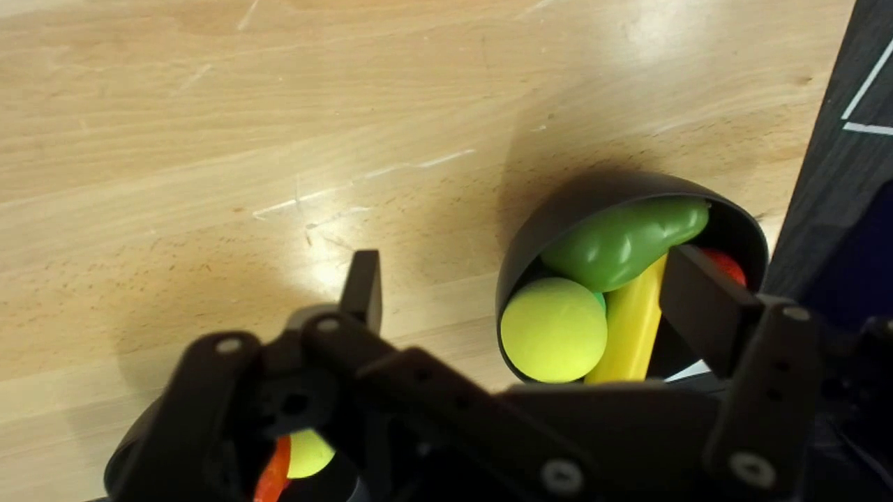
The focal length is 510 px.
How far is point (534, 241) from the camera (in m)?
0.300
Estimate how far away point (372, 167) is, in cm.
29.8
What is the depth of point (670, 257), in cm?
15.8
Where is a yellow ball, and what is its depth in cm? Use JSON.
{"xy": [555, 330], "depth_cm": 29.9}
